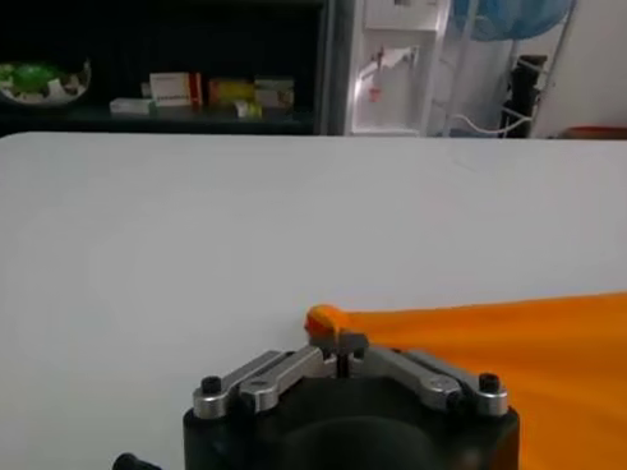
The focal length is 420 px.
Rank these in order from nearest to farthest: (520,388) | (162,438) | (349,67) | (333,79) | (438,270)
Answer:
(162,438)
(520,388)
(438,270)
(349,67)
(333,79)

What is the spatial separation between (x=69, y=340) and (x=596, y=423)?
28.9 cm

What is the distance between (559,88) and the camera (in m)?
1.79

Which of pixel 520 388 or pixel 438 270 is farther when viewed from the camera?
pixel 438 270

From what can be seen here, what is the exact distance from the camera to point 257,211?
33.2 centimetres

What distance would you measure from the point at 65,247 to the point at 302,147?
24.0 cm

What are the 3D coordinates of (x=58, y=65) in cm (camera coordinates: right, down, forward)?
(-92.1, -60.9, 151.5)

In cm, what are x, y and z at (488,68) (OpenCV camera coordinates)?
(70.3, -66.8, 169.4)

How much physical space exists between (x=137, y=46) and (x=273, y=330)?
5.231 ft

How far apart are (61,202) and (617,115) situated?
7.432ft

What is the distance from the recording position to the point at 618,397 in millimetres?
237

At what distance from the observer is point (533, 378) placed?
0.803ft

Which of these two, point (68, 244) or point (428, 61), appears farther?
point (428, 61)

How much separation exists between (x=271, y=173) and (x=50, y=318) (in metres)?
0.22

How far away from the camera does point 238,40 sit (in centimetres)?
153.4

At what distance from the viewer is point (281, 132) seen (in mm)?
1476

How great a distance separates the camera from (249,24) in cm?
151.0

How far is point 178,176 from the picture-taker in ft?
1.23

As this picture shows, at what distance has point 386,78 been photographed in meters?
1.35

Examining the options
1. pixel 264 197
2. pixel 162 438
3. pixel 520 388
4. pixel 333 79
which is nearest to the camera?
pixel 162 438

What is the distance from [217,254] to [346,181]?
0.15m

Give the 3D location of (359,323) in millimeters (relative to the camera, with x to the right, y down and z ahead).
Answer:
(28, 54, 258)
